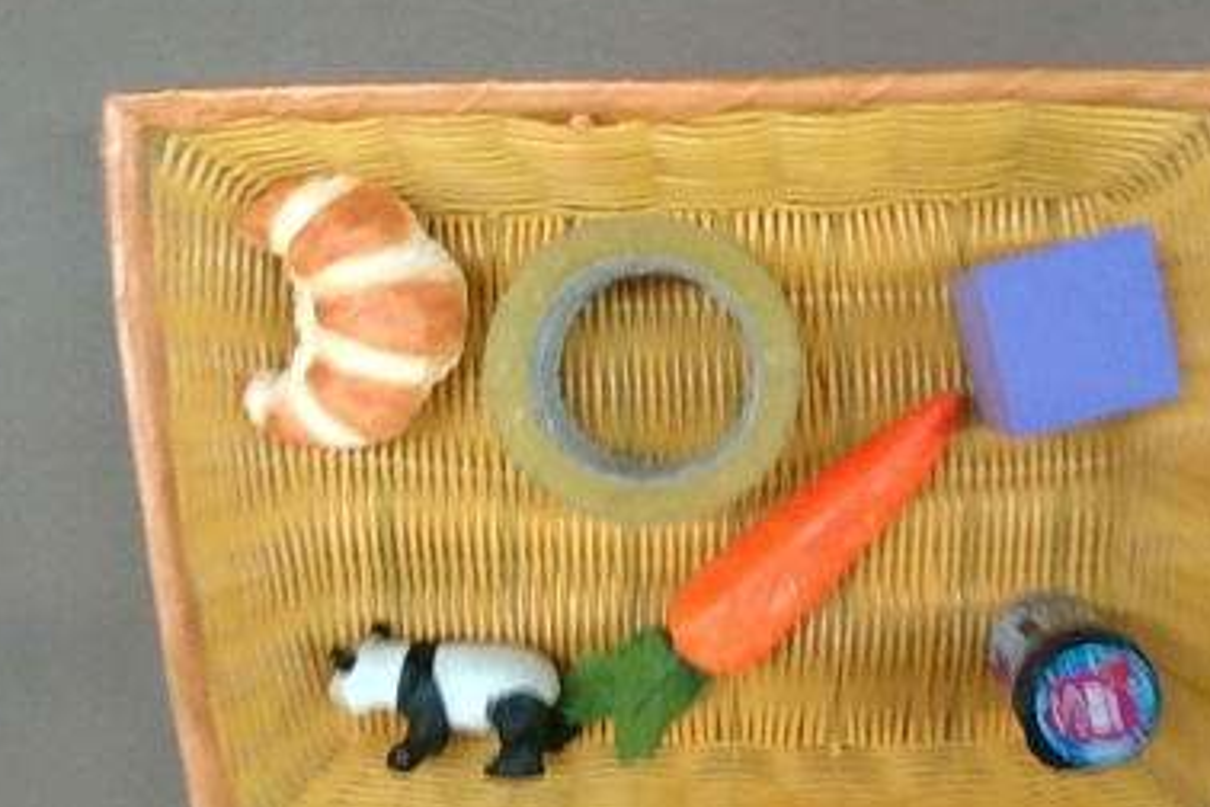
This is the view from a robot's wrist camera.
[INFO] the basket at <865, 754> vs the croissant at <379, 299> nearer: the croissant
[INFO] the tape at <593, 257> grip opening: 11.2 centimeters
